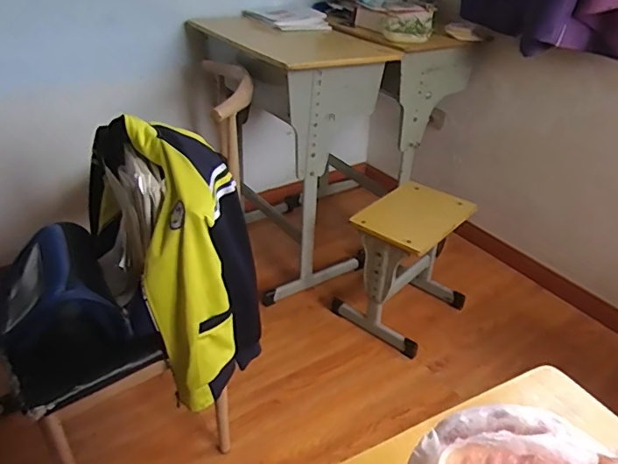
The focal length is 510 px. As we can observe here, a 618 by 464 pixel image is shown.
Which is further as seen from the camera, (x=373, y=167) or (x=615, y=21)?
(x=373, y=167)

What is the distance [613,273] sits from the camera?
154.6cm

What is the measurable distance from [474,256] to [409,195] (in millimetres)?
583

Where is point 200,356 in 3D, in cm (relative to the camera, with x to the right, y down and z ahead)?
(-19.7, 22.7, 92.4)

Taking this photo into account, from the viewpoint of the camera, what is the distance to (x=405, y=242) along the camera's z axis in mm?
1310

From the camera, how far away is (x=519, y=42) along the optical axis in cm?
150.6

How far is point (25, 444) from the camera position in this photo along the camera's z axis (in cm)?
119.8

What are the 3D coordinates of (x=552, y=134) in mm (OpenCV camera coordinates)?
(759, -304, 1583)

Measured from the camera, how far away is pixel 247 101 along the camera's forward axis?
1275 millimetres

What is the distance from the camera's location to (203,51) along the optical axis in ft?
5.266

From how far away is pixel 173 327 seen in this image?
90.3 cm

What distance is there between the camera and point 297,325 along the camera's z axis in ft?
5.281

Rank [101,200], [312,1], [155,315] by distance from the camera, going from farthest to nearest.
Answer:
[312,1] > [101,200] > [155,315]

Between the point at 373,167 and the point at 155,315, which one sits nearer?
the point at 155,315

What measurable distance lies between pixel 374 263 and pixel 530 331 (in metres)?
0.606

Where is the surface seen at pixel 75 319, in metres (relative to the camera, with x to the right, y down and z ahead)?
(-0.453, 0.171, 0.988)

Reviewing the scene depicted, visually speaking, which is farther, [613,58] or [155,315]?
[613,58]

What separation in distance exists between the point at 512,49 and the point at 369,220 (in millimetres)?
688

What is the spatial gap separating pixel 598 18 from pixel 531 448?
148.0 cm

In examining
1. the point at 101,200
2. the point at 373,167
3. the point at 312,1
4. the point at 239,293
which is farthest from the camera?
the point at 373,167

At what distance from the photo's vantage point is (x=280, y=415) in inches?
51.79

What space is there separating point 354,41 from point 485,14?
38.7 centimetres

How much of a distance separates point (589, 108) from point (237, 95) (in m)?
1.024
